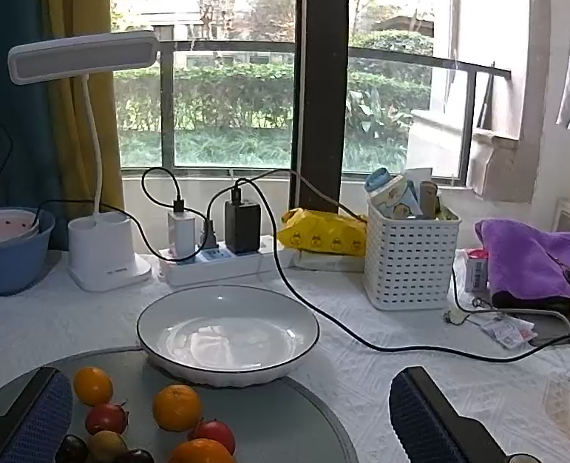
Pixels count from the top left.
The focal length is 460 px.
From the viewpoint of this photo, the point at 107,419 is 0.301 m away.
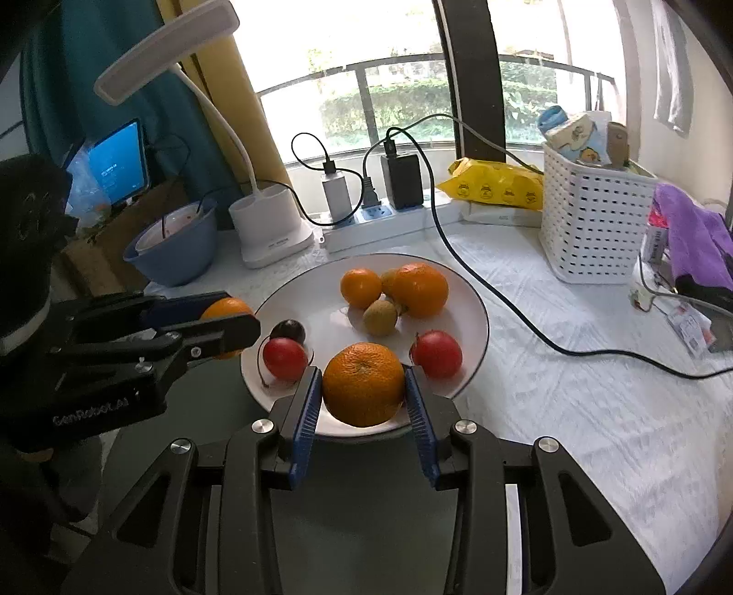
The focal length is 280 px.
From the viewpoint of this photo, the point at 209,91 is 0.257 m away.
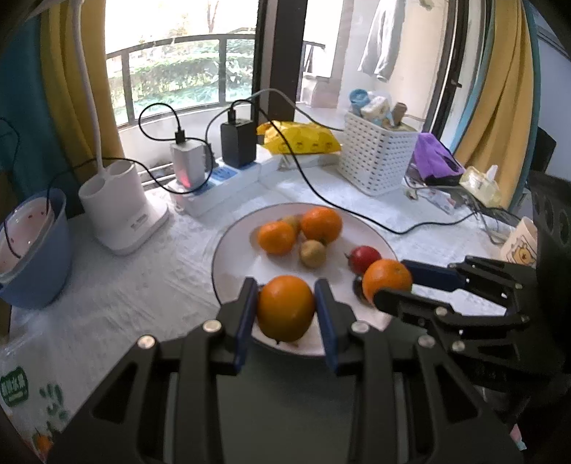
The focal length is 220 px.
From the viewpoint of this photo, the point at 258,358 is 0.157 m away.
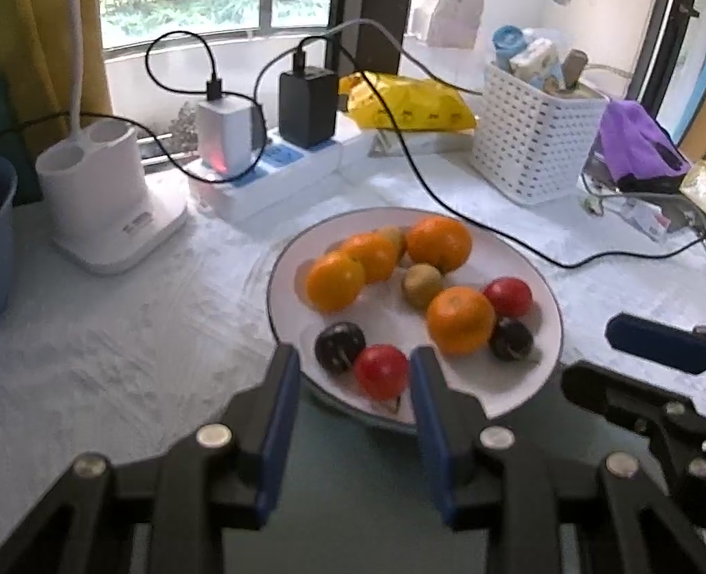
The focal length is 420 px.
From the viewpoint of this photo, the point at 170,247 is 0.293 m away.
